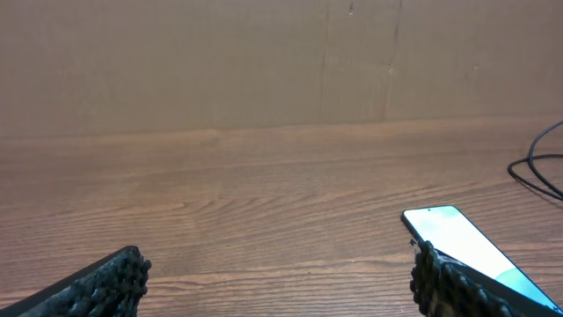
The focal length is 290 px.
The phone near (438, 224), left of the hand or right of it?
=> right
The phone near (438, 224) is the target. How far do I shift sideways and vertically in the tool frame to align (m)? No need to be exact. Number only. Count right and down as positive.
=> (0.19, 0.15)
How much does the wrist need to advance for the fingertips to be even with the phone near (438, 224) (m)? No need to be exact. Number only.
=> 0.20
